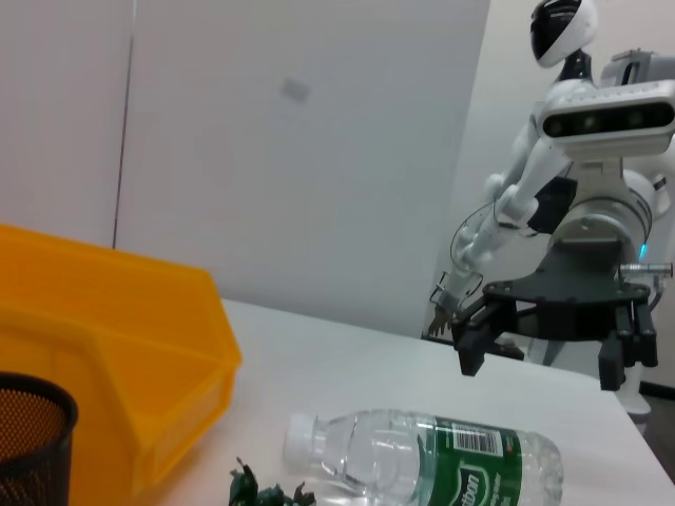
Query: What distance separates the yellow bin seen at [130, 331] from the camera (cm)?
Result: The camera is 47.9 centimetres from the yellow bin seen at [130, 331].
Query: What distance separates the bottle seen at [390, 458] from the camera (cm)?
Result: The camera is 42.1 centimetres from the bottle seen at [390, 458].
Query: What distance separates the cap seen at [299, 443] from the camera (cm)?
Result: The camera is 43.6 centimetres from the cap seen at [299, 443].
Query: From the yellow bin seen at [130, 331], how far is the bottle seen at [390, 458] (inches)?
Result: About 8.3 inches.
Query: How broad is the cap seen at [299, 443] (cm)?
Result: About 1.9 centimetres.
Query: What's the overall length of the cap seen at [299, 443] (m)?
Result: Around 0.039 metres, longest side.
